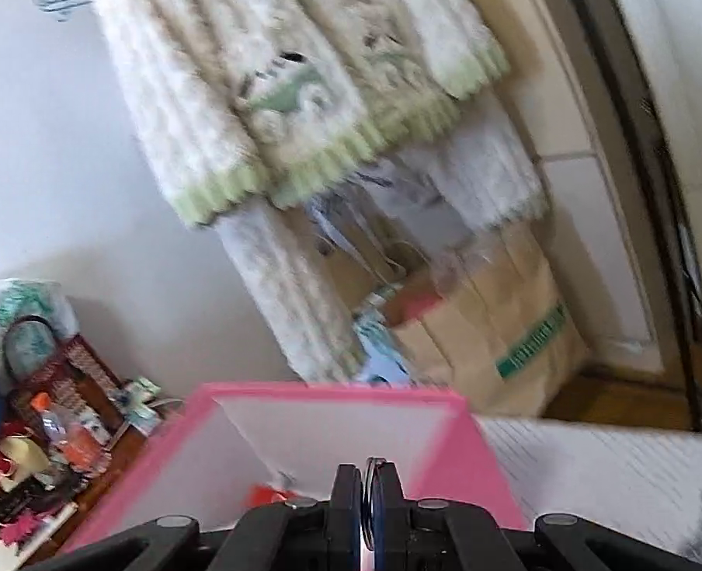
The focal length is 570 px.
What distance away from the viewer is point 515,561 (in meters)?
0.073

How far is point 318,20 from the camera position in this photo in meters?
0.807

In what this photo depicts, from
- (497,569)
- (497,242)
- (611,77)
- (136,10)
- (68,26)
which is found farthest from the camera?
(68,26)

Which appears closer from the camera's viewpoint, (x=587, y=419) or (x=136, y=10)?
(x=136, y=10)

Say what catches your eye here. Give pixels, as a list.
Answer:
- thin metal key ring [371, 471]

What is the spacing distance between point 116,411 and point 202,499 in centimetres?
76.4

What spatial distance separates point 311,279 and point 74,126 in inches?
30.71

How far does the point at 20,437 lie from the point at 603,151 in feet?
4.157

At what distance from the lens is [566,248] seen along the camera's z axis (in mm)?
1170

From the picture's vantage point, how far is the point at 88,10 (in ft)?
3.947

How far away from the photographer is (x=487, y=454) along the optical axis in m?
0.262

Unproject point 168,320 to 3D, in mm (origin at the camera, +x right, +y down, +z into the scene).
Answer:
(-457, 81, 1395)

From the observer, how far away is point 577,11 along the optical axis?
54.9 centimetres

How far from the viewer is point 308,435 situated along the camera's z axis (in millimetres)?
352

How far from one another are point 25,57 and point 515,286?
120.3cm

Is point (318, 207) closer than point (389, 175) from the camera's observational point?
No

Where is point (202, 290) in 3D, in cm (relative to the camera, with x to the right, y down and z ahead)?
(-37.9, 1.0, 144.7)

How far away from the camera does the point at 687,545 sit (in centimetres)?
23.6
